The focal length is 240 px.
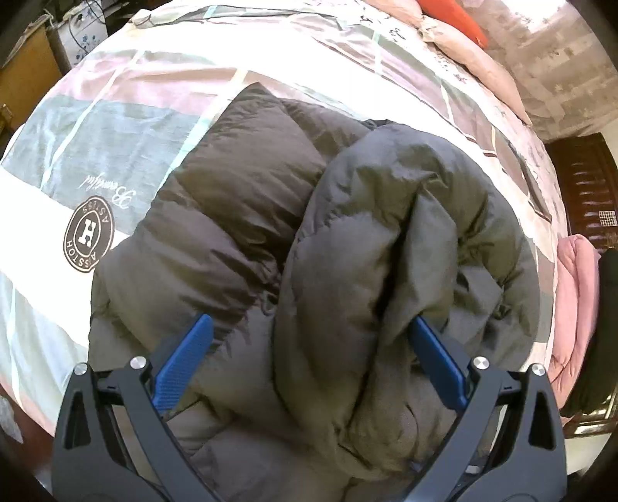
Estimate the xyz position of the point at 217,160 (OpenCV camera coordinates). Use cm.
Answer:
(-6.8, -6.3, 16.0)

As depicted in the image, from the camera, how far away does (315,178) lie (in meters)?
0.179

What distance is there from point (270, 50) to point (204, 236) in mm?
331

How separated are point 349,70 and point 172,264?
396 millimetres

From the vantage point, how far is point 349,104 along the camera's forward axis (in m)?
0.300

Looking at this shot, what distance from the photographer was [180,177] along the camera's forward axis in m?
0.159

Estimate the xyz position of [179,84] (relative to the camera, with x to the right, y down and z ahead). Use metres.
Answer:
(-0.172, -0.212, 0.225)

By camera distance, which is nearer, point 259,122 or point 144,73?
point 259,122

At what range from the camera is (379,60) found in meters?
0.367

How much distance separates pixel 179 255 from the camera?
5.64 inches

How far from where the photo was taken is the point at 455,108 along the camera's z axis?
434 mm

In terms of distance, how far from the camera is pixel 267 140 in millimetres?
170

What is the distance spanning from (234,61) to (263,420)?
41.9cm

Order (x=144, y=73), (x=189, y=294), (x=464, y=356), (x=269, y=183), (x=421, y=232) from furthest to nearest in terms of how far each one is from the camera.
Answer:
(x=144, y=73)
(x=269, y=183)
(x=189, y=294)
(x=421, y=232)
(x=464, y=356)

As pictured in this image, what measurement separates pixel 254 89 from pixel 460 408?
262 mm

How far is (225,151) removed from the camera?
0.531 feet

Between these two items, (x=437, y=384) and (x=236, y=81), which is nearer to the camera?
(x=437, y=384)

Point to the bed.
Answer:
(116, 116)
